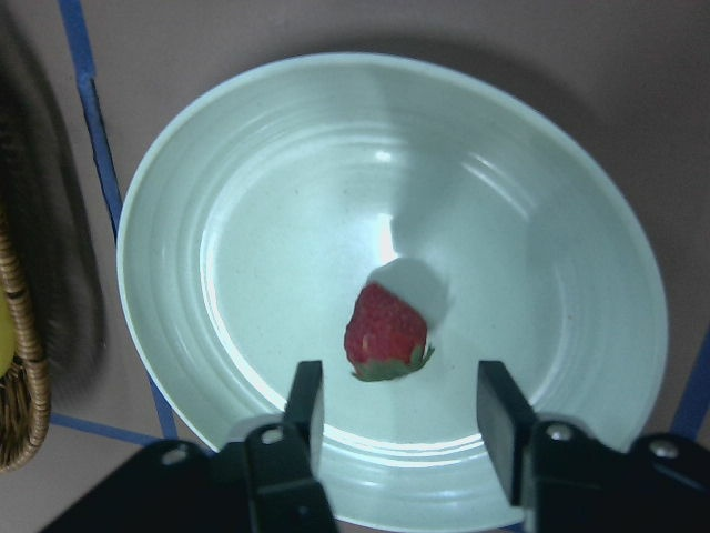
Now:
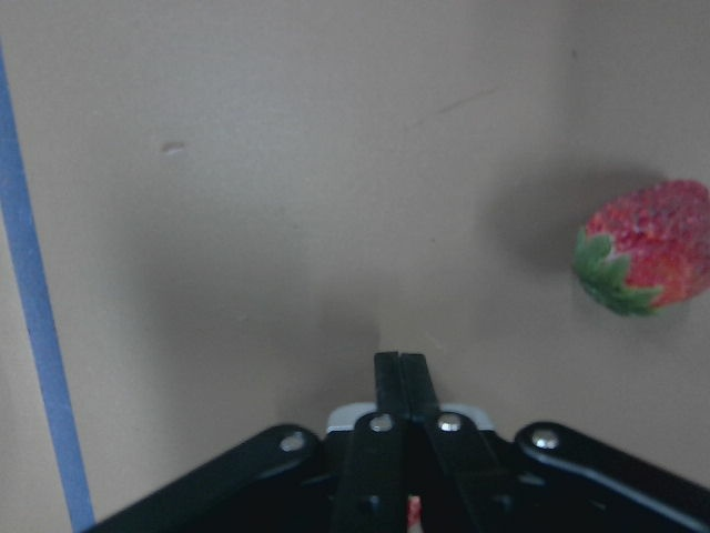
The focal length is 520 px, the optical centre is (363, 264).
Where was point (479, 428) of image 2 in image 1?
on the gripper
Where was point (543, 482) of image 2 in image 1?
on the gripper
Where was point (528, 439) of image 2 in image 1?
on the gripper
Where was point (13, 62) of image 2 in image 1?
out of view
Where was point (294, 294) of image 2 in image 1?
out of view
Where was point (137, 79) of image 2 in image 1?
out of view
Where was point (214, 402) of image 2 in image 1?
out of view
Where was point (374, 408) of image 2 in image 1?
on the gripper
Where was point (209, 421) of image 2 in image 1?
out of view
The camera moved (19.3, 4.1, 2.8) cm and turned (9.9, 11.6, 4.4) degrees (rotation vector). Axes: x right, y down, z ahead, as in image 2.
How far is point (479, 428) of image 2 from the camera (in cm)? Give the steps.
Same point in image 1: it moves with the camera, so can't triangulate
Depth by eye: about 11.3 cm
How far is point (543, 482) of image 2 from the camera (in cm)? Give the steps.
Same point in image 1: it moves with the camera, so can't triangulate
Depth by eye: about 9.3 cm
